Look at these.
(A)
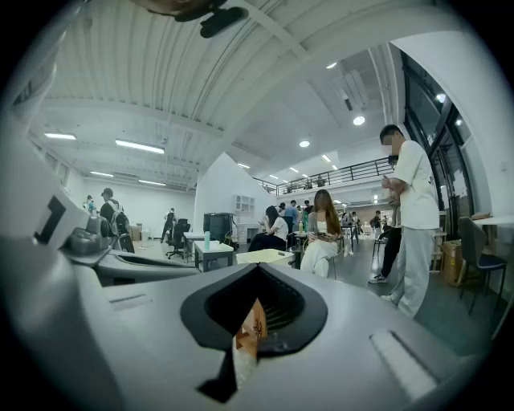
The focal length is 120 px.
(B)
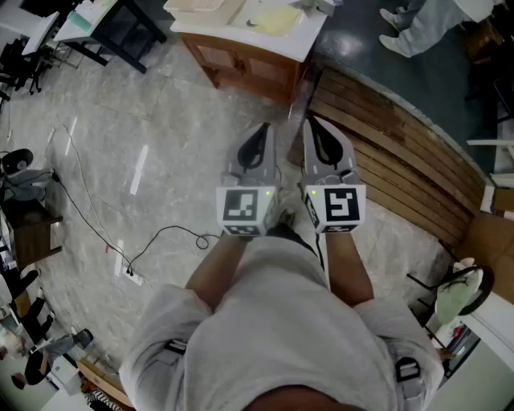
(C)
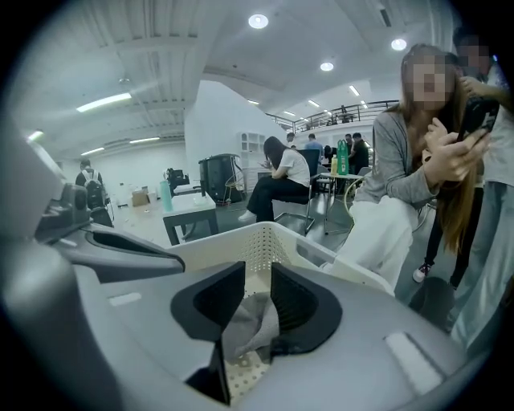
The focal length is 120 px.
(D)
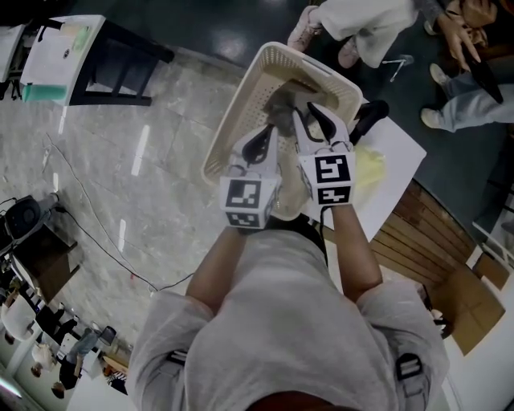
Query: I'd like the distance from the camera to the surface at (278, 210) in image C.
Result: about 2.08 meters
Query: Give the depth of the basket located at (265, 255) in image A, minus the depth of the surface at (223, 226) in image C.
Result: -0.61 meters
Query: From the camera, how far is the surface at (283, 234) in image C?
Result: about 0.23 meters
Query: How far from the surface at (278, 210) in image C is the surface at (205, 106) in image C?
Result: about 3.21 meters
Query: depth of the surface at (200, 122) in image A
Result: about 1.86 meters
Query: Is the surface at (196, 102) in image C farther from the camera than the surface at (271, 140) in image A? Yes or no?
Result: no
